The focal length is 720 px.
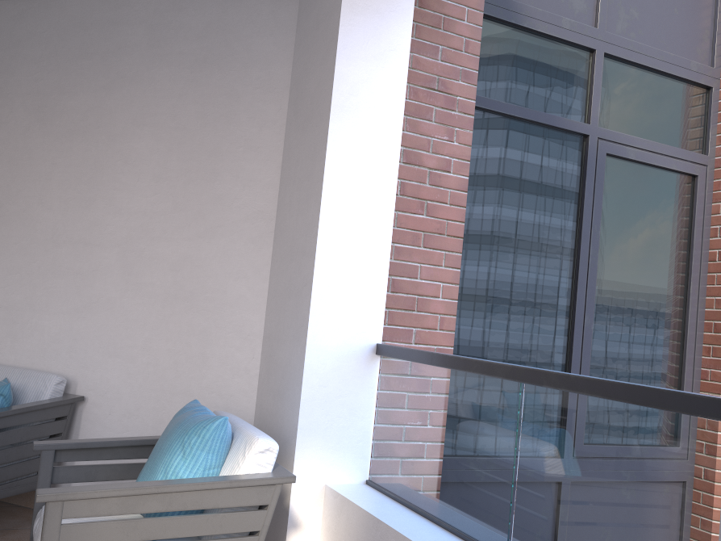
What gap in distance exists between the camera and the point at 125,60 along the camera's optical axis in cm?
395

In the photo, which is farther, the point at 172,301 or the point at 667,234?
the point at 667,234

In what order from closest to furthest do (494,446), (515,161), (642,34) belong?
(494,446) < (515,161) < (642,34)

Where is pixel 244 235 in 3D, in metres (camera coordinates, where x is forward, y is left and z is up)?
(3.59, 0.58, 0.18)

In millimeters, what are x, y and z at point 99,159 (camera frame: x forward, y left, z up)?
(3941, 1446, 614)

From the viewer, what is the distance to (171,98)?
3.82 meters

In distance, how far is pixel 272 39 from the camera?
12.0 ft

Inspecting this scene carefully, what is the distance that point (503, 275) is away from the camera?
378cm

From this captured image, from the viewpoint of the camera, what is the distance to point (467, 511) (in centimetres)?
241

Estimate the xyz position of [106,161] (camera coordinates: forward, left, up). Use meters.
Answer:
(3.92, 1.40, 0.60)

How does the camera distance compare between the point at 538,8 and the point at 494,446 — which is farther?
the point at 538,8

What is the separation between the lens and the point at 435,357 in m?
2.67

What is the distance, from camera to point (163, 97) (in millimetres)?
3838

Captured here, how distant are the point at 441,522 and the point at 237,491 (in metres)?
0.73

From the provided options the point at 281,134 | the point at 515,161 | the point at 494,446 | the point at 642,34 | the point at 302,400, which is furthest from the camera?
the point at 642,34

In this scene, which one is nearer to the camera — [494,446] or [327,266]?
[494,446]

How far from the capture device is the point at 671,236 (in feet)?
14.2

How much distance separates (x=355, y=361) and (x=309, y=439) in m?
0.38

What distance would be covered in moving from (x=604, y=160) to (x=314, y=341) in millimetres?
2117

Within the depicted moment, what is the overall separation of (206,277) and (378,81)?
1.32 meters

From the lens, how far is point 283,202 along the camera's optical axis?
3462 mm

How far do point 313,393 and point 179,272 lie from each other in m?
1.15

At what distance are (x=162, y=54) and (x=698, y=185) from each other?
325cm
